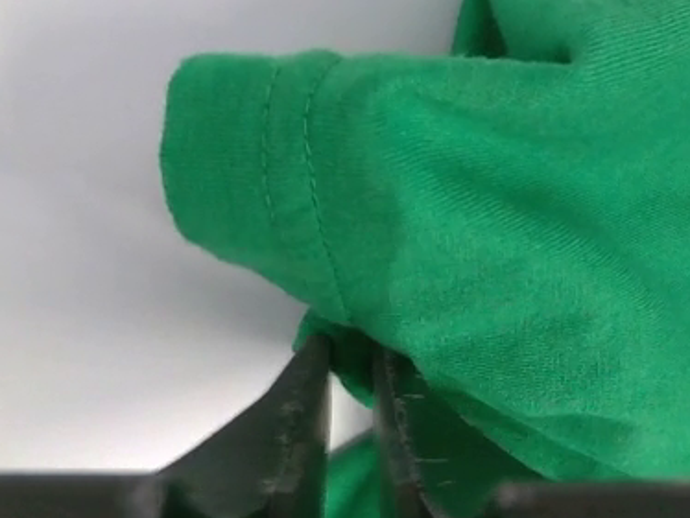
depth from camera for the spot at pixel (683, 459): 6.6 in
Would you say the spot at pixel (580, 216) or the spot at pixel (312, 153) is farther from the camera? The spot at pixel (580, 216)
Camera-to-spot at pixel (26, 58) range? 5.0 in
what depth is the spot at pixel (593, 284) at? 5.3 in
